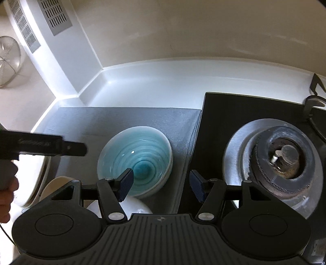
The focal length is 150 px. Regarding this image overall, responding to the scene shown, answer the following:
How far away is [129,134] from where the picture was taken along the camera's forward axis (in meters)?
0.264

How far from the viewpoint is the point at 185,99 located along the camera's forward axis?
349 mm

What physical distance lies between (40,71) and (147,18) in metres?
0.387

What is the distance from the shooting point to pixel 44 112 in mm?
424

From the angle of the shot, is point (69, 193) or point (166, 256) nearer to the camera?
point (166, 256)

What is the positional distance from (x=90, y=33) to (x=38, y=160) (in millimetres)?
417

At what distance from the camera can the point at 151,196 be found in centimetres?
23.2

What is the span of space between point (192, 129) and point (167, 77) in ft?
0.702

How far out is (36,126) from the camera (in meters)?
0.393

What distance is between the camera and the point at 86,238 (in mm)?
41

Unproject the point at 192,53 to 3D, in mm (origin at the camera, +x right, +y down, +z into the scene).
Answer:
(76, -225, 356)

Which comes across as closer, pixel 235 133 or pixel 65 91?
pixel 235 133

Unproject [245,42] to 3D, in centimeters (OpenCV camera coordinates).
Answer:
(19.6, -23.3, 27.6)

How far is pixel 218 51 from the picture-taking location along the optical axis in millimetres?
326

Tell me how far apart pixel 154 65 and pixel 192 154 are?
0.971 ft

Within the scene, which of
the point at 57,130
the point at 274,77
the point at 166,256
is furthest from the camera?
the point at 57,130

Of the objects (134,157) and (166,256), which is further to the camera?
(134,157)

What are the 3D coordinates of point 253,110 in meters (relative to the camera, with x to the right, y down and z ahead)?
(0.191, -0.061, 0.283)

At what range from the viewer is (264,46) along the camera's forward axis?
26.2cm

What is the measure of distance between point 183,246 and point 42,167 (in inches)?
15.30

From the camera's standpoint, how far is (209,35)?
297 mm

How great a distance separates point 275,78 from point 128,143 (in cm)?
39.4

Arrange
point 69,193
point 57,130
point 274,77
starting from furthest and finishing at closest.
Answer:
point 57,130 → point 274,77 → point 69,193
